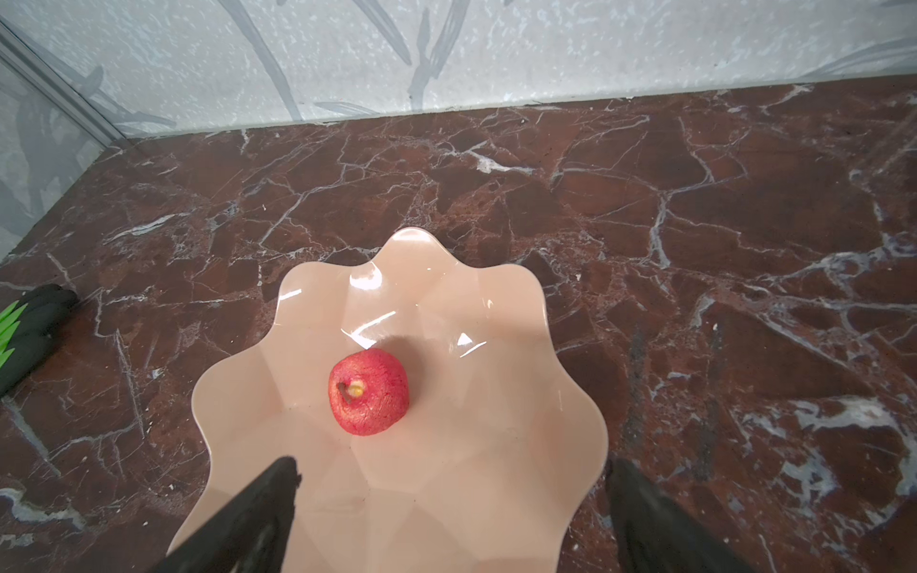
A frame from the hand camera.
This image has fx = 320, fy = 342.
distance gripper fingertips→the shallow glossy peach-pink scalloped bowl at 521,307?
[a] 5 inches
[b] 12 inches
a

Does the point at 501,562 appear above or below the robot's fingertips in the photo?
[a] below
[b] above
a

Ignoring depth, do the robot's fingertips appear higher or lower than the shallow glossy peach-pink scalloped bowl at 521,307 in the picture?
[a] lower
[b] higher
a

